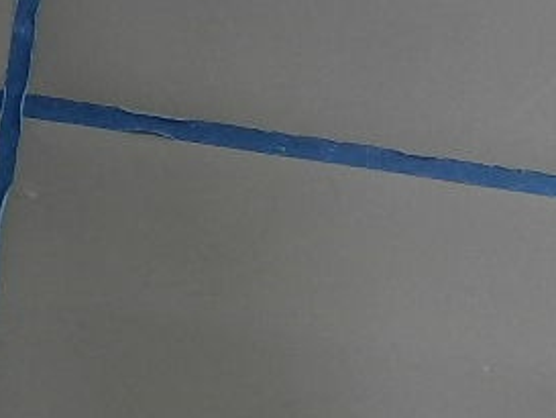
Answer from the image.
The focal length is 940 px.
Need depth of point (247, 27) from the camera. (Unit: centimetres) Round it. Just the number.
40
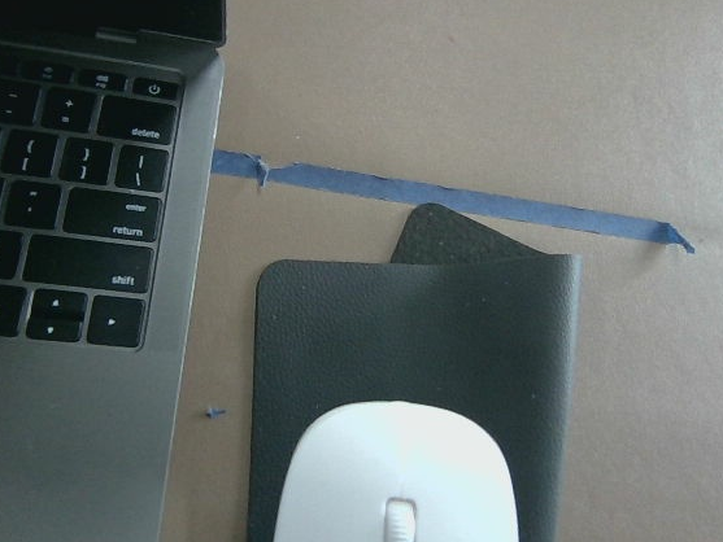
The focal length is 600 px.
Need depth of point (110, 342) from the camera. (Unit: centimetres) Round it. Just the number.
20
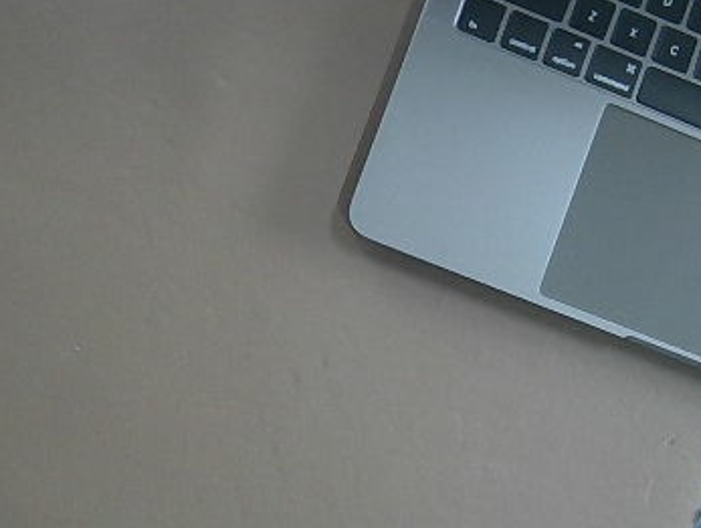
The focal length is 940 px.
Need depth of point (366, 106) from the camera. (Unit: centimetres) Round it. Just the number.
39
